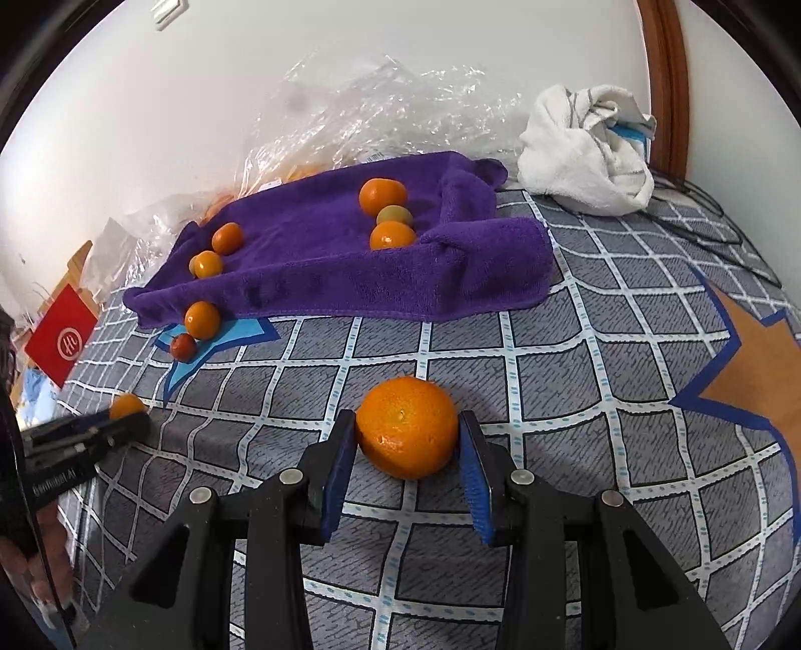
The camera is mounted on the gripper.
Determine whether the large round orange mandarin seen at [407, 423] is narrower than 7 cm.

yep

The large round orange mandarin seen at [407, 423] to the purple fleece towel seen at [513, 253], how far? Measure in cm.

9.9 cm

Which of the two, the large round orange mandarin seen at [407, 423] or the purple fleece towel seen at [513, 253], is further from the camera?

the purple fleece towel

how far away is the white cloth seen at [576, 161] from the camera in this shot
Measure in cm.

18.3 cm

